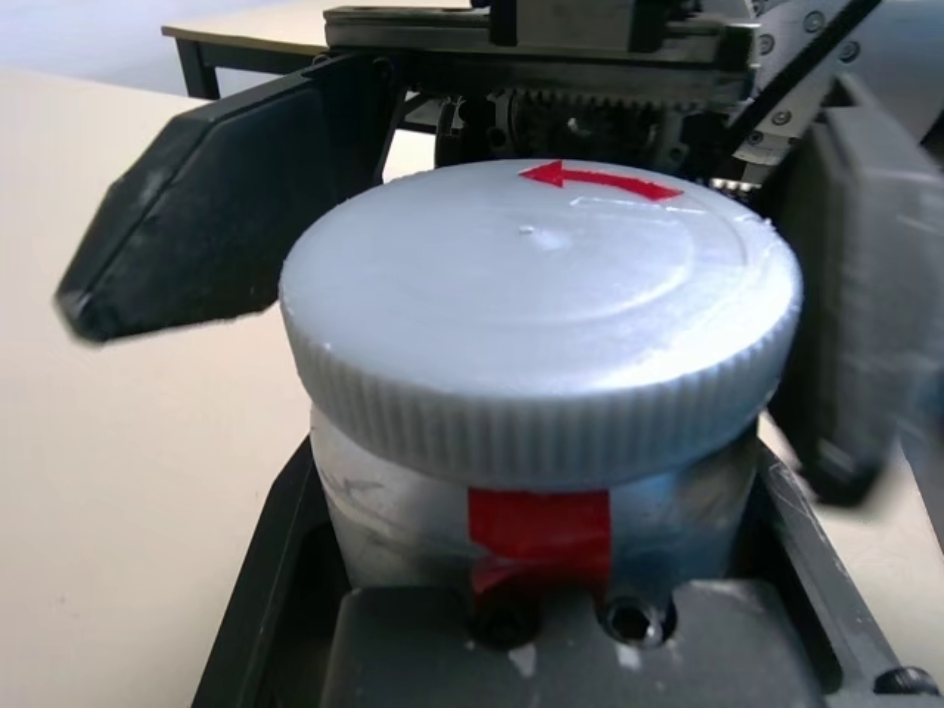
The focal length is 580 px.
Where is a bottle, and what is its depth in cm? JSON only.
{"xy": [537, 508], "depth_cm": 6.0}
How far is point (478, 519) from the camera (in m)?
0.061
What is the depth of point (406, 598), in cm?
6.2
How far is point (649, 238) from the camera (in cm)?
7.1
